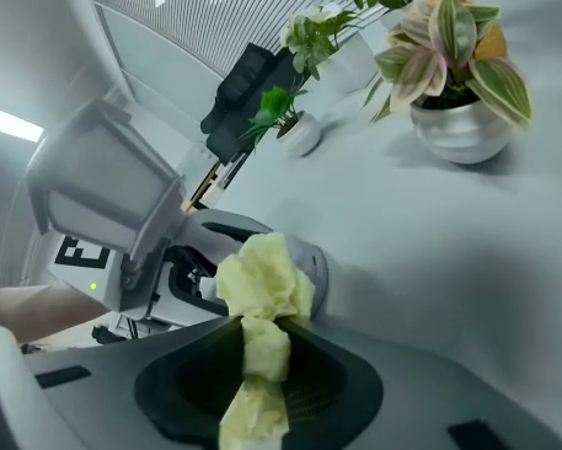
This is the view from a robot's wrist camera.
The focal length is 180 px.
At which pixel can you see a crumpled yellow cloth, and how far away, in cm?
column 261, row 279, 10 centimeters
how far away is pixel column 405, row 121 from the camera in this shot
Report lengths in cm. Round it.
About 15 centimeters
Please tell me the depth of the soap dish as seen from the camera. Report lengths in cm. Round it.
This photo doesn't show any soap dish.
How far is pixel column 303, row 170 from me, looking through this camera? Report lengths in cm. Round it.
About 24 centimeters
